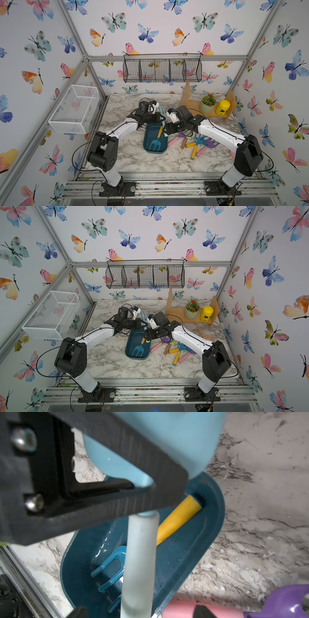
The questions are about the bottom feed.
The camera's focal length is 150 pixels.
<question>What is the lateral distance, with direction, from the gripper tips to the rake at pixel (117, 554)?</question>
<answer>left 39mm</answer>
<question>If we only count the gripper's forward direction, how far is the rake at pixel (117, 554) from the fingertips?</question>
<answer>156mm</answer>
